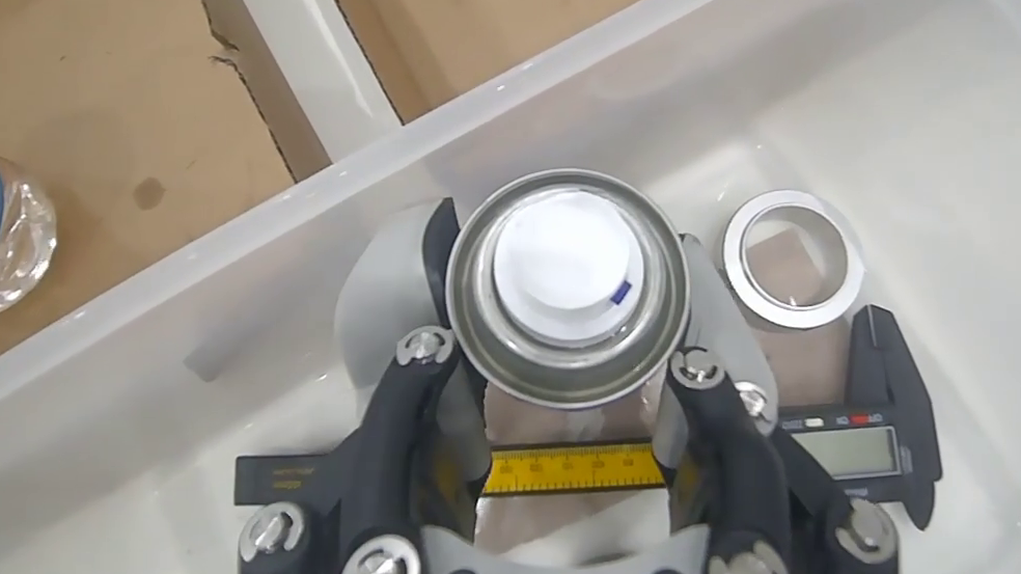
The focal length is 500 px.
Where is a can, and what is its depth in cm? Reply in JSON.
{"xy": [568, 279], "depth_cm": 9.2}
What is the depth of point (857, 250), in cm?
17.8
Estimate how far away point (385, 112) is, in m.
0.21
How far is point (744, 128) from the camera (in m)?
0.20
